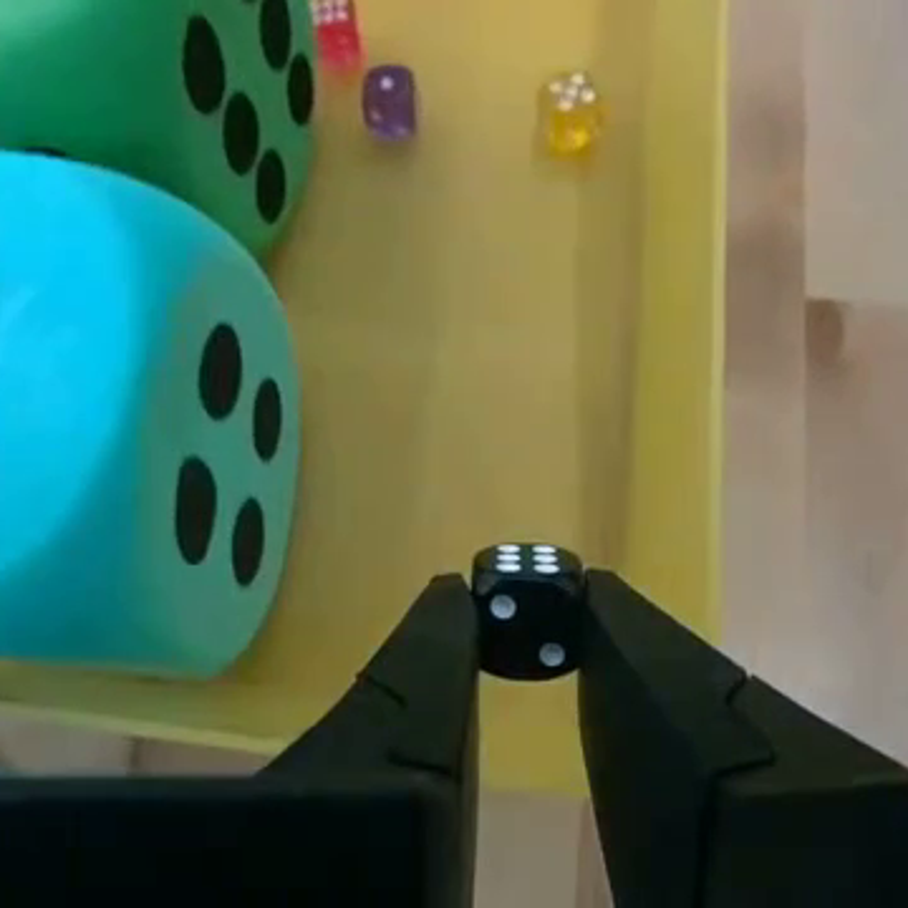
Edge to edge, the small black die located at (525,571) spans 12 millimeters.
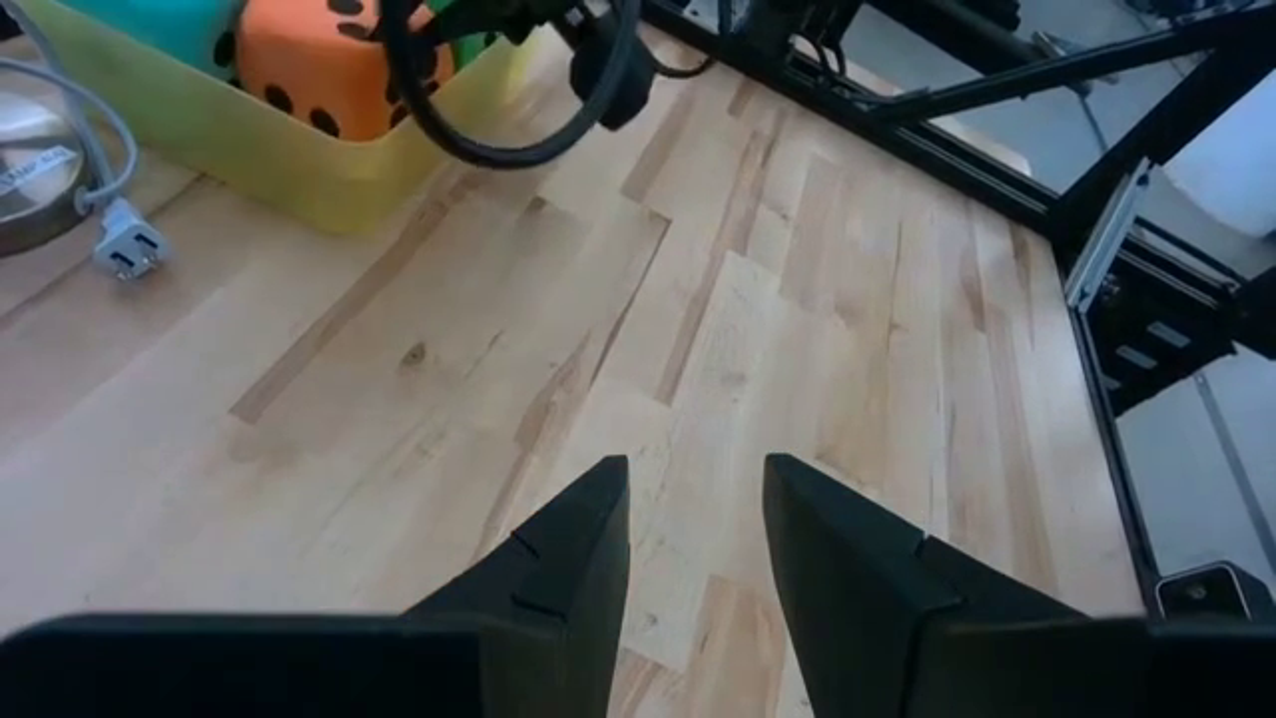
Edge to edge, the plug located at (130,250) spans 29 millimeters.
